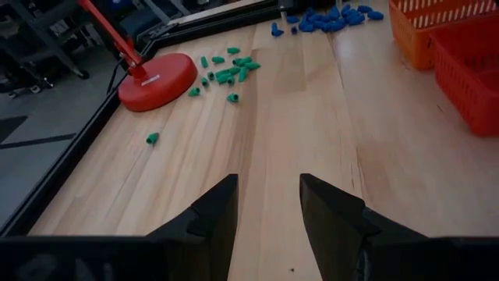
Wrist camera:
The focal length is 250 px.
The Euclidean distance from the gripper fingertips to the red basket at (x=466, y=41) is 29 centimeters.
